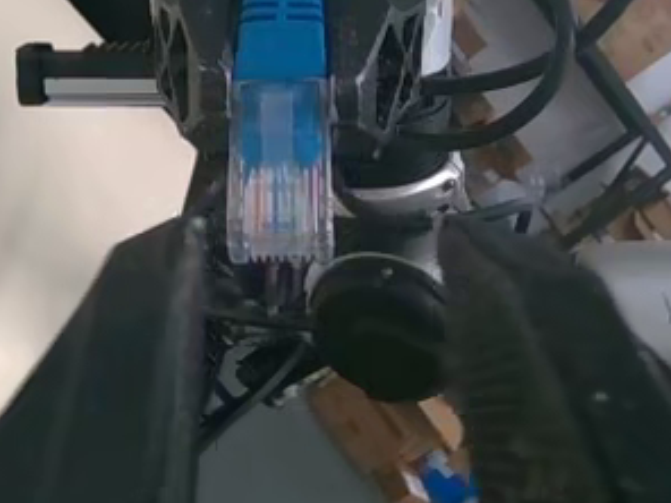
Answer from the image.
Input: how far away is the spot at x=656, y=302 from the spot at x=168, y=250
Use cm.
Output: I'd say 28.2 cm.
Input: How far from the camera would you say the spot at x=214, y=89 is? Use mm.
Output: Approximately 124 mm.
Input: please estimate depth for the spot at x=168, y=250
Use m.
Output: Looks like 0.084 m.
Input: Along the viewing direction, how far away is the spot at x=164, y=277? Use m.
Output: That's 0.080 m.
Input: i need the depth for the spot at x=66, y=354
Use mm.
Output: 71 mm or so.
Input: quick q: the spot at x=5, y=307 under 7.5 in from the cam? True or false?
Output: false
